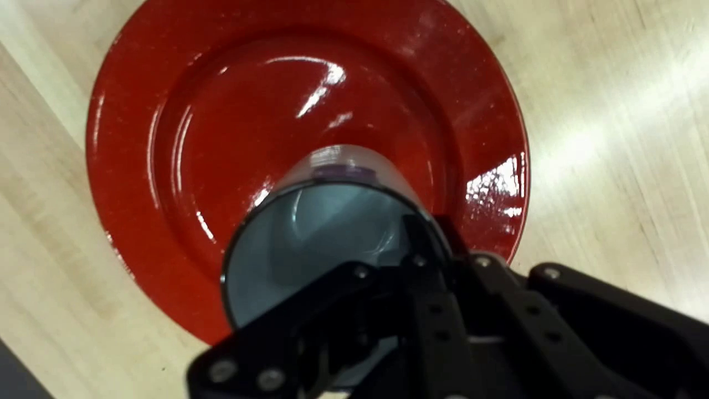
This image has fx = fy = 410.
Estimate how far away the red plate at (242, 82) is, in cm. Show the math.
True size ≈ 25.0 cm
Edges: (93, 196), (505, 78)
Size in the image = √((505 - 93)² + (196 - 78)²) = 429 px
Depth = focal length · true size / size in the image = 410 · 25.0 / 429 = 23.9 cm
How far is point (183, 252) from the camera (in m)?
0.267
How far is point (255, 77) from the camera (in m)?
0.237
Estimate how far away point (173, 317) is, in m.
0.273
